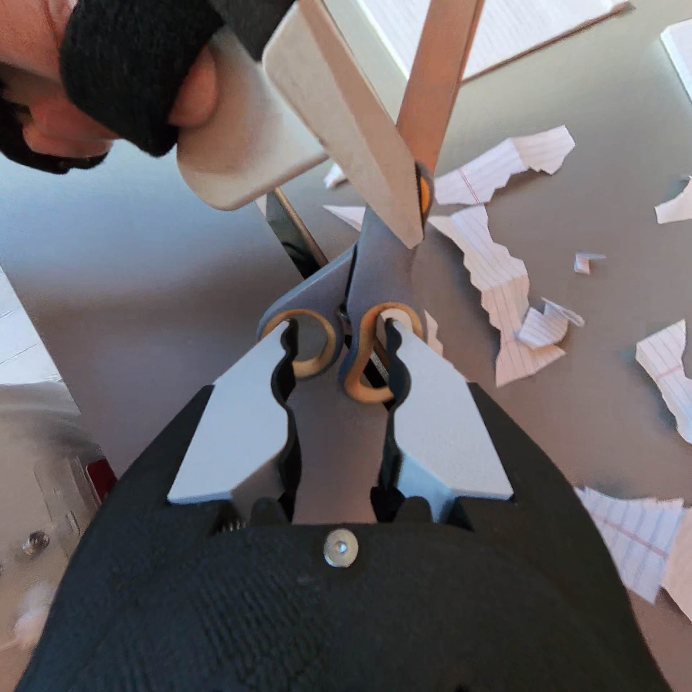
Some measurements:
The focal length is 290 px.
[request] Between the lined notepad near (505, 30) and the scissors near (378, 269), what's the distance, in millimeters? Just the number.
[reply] 271
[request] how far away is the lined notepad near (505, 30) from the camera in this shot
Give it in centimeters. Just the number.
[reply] 22.9
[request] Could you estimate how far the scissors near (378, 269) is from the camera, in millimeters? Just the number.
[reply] 116
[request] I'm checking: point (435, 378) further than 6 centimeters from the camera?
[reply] Yes
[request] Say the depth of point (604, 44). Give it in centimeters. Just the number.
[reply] 23.8
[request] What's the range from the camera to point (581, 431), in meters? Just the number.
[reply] 0.196
